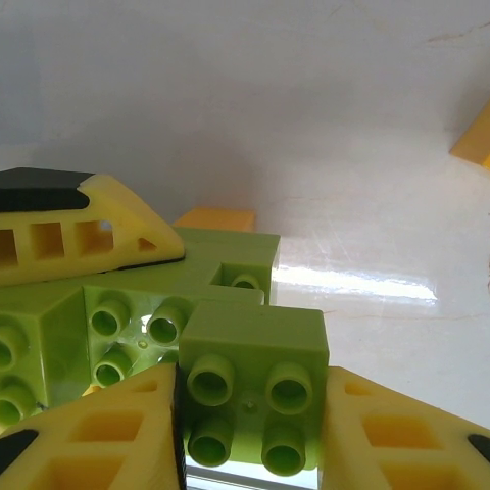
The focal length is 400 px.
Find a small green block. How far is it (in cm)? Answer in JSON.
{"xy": [253, 394], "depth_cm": 8.5}
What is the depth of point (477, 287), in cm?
19.6
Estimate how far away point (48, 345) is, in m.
0.093
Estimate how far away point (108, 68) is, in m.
0.191
